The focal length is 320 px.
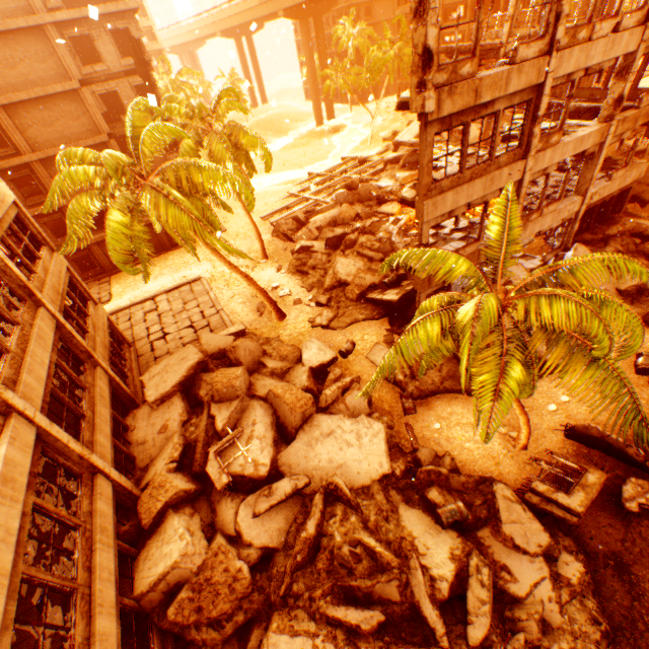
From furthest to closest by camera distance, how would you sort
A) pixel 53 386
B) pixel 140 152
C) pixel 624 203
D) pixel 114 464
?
pixel 624 203, pixel 140 152, pixel 114 464, pixel 53 386

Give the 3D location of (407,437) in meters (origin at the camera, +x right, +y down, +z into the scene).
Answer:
(3.27, 4.48, 12.85)

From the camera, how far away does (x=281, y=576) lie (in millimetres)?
8797

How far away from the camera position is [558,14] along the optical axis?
9398 millimetres

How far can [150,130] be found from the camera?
12.1m

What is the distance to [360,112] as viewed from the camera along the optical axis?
212 feet

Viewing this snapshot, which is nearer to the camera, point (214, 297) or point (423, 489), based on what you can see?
point (423, 489)

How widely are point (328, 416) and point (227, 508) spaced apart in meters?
4.54

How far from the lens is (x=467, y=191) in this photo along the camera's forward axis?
11.4 m

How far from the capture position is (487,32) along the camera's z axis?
851 inches

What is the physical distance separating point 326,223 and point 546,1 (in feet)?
57.8

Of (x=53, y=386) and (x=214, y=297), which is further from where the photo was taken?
(x=214, y=297)

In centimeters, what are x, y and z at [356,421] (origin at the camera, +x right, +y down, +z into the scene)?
(123, 372, 1248)

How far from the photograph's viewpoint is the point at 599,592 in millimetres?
8688

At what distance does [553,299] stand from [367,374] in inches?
373

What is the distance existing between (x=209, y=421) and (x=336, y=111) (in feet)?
252

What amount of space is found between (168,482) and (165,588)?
266cm

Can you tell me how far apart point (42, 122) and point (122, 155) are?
16.5m

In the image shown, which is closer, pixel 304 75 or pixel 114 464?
pixel 114 464

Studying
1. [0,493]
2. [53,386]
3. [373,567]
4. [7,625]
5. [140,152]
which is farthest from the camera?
[140,152]

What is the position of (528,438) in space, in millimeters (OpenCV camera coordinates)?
(6956, 3884, 11047)

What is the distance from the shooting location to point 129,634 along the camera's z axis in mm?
8844

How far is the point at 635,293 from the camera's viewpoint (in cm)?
1505
